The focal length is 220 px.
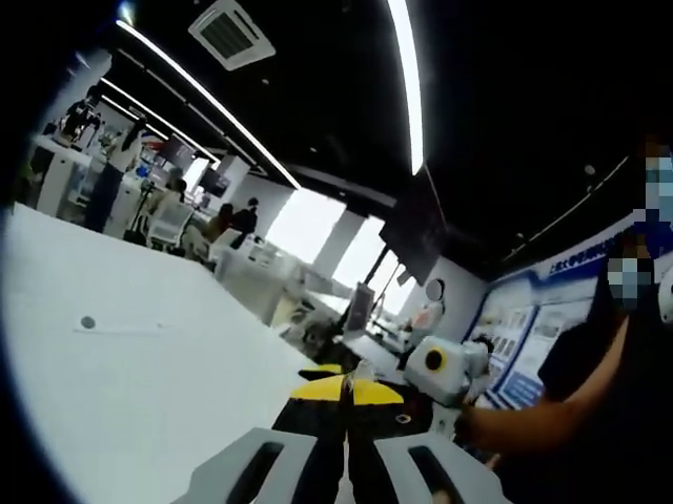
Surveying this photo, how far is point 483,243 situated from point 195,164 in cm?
749.6

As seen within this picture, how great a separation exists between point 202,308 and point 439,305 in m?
2.299

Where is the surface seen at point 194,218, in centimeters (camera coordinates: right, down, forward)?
(-236.8, -85.1, 275.6)

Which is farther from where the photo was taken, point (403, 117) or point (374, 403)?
point (403, 117)

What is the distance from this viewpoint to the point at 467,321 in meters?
3.954

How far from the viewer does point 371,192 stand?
4085 millimetres

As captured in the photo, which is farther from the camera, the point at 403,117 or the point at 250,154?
the point at 250,154

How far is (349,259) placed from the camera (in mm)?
4945

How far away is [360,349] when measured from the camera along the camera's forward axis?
0.872m

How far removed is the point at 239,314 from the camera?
31.33 inches

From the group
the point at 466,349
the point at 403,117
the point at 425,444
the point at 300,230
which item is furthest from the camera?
the point at 300,230

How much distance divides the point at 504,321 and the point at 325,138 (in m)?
3.868

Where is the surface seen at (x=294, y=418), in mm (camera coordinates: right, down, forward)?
(-19, 52, 67)

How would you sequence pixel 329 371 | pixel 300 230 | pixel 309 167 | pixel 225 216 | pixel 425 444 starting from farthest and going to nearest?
1. pixel 300 230
2. pixel 309 167
3. pixel 225 216
4. pixel 329 371
5. pixel 425 444

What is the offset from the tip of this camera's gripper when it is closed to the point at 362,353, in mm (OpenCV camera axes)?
(59, 259, 709)

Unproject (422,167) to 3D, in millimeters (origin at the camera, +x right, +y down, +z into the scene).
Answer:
(281, -404, 742)

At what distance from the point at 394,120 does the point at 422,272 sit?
209.0 centimetres

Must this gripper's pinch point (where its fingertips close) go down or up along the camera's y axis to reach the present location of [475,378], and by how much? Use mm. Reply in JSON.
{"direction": "down", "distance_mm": 66}

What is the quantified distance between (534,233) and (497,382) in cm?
214.4

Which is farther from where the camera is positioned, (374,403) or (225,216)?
(225,216)

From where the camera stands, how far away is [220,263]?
3.456 feet

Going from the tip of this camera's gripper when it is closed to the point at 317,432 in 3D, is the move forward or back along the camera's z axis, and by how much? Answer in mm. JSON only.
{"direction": "back", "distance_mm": 65}

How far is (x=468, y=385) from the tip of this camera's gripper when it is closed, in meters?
0.166

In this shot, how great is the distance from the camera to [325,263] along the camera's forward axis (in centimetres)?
503.2

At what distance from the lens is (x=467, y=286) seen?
4.129 m

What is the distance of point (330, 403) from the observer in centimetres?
7.8

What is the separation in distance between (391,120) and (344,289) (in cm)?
322.9
